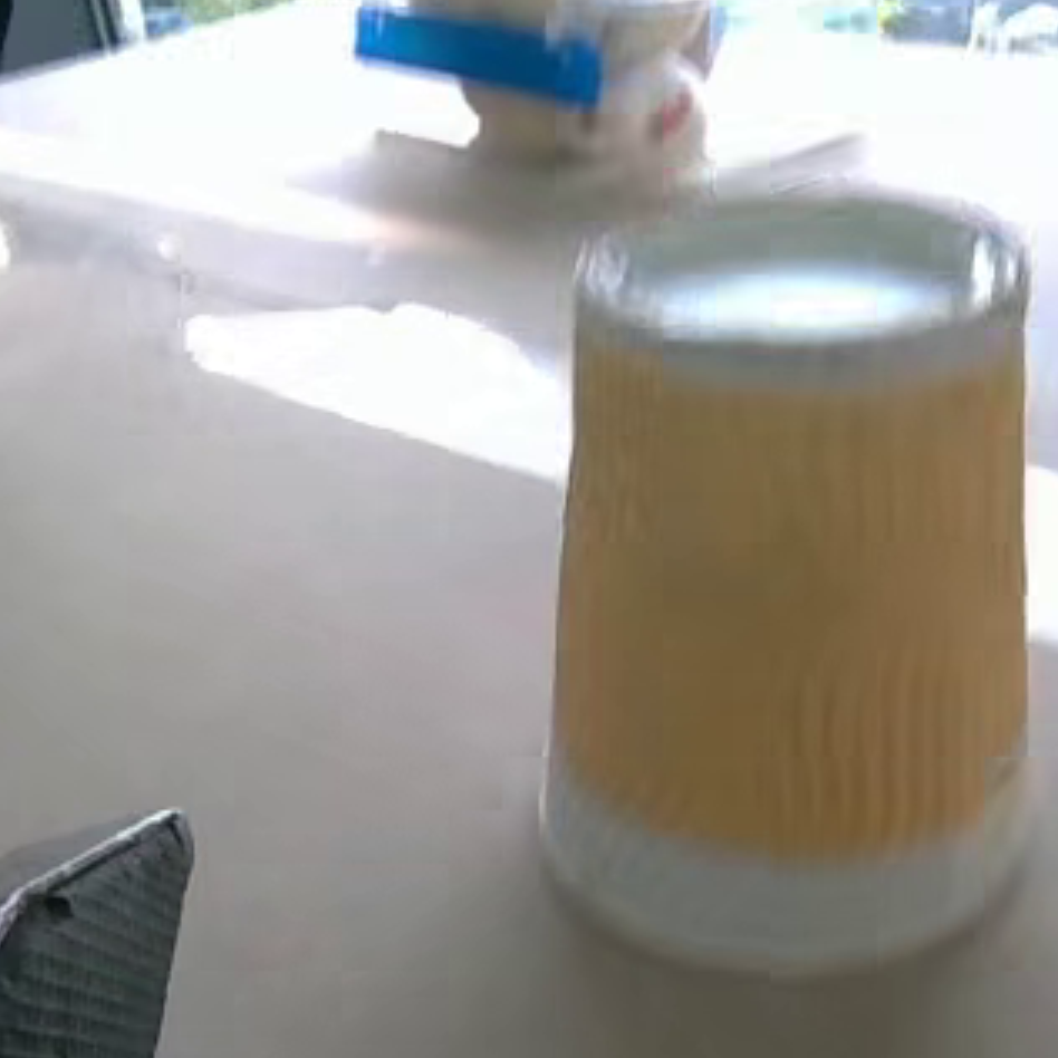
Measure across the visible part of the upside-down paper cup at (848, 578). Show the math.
True span ~ 6.3 cm
Edges: (559, 559), (1027, 590)
Apparent span = sqrt((1027 - 559)**2 + (590 - 559)**2) = 469 px
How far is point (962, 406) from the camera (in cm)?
15.2
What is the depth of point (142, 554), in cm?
27.9
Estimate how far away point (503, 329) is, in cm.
35.6
